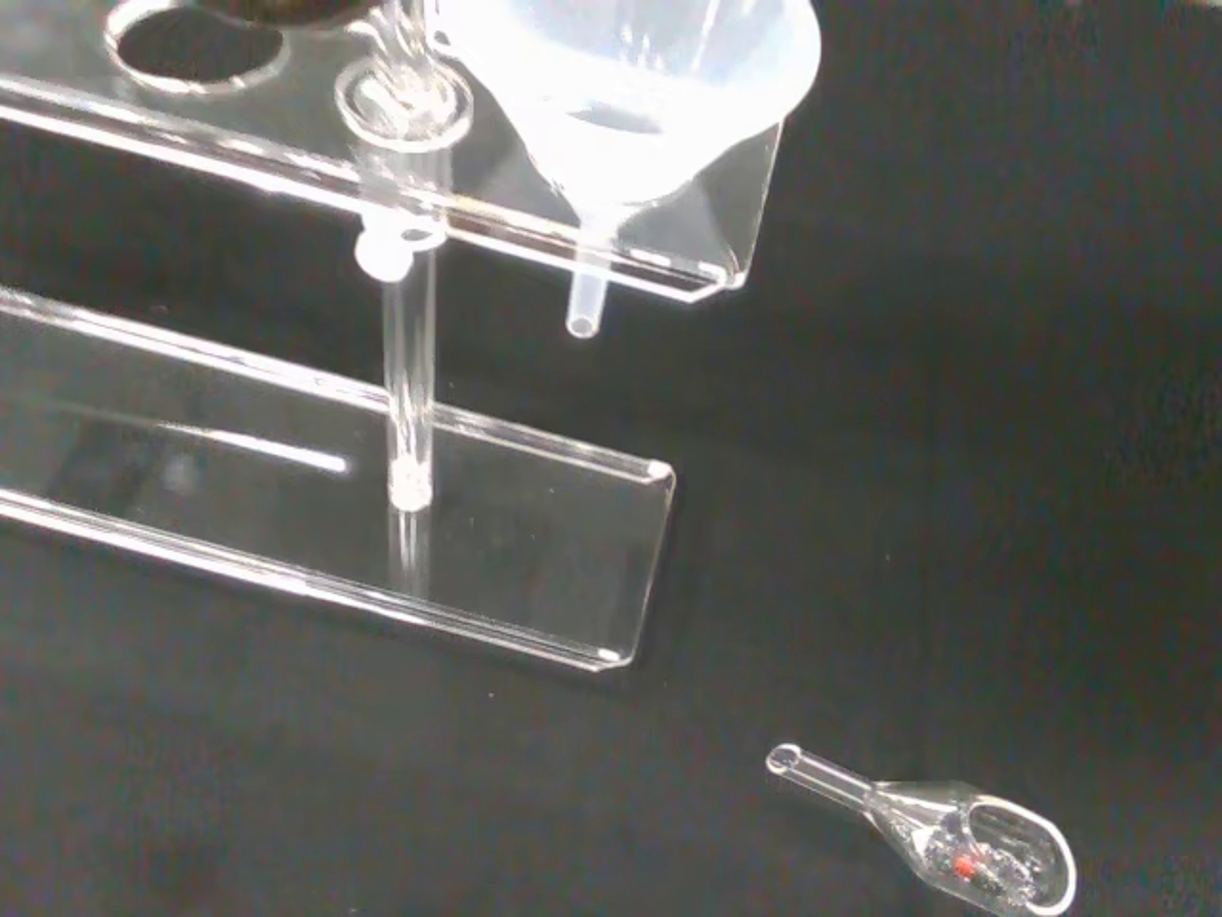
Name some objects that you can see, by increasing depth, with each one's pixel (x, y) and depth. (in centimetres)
clear plastic funnel: [995, 854], 39.2 cm
clear acrylic rack: [394, 503], 44.7 cm

